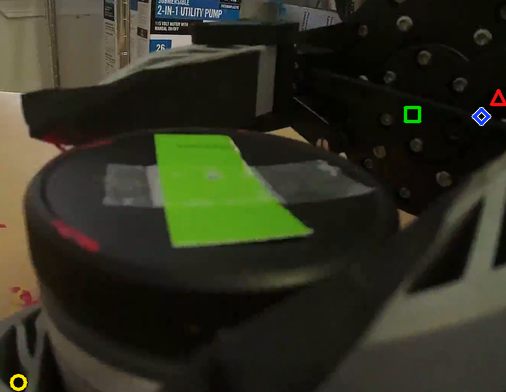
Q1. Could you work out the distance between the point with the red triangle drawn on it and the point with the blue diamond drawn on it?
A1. Around 7mm, point to point.

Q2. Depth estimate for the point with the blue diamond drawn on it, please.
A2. Close to 103mm.

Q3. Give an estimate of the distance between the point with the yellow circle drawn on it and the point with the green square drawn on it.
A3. Roughly 126mm in a straight line.

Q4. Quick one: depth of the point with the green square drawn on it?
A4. 114mm or so.

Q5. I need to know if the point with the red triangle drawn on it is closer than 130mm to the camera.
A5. Yes.

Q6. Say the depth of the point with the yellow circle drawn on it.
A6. Depth: 68mm.

